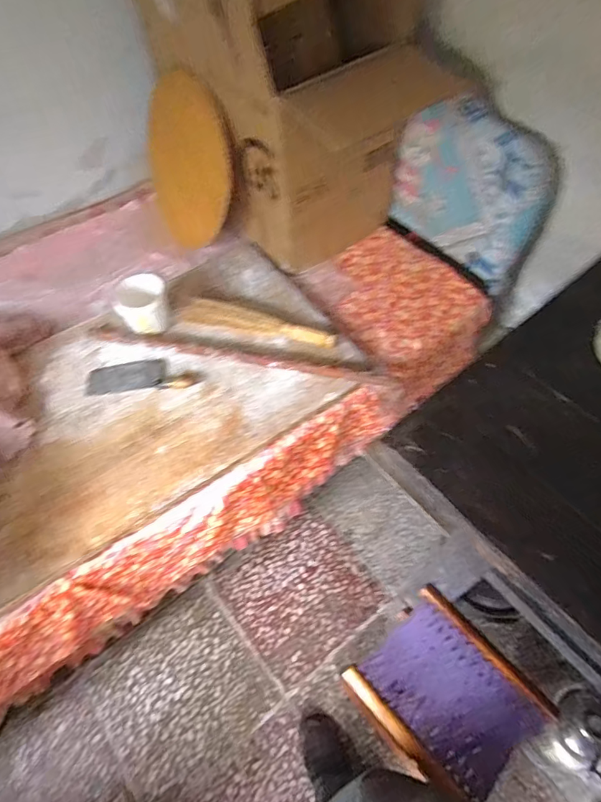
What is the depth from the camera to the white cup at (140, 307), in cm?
130.1
